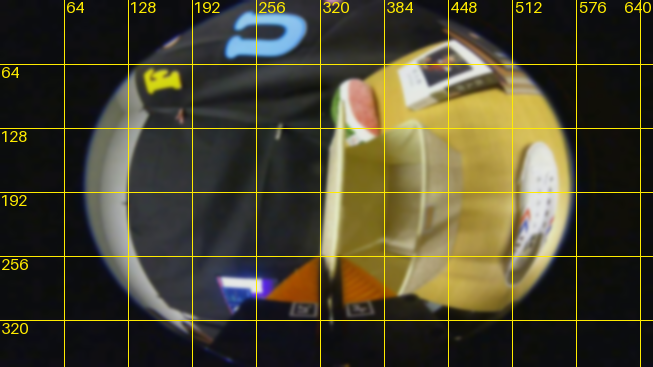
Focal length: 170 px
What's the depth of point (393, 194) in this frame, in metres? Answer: 0.410 m.
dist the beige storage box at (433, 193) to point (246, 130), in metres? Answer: 1.083 m.
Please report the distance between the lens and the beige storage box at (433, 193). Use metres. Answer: 0.176 m.
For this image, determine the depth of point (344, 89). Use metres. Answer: 0.442 m.
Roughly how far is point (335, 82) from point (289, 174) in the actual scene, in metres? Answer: 0.667 m.
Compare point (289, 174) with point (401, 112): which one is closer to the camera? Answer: Point (401, 112).
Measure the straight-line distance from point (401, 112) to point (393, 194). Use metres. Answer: 0.276 m.
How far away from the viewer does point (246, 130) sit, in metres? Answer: 0.908 m.
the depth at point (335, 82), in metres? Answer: 0.648 m.
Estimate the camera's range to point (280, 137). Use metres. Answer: 1.006 m.
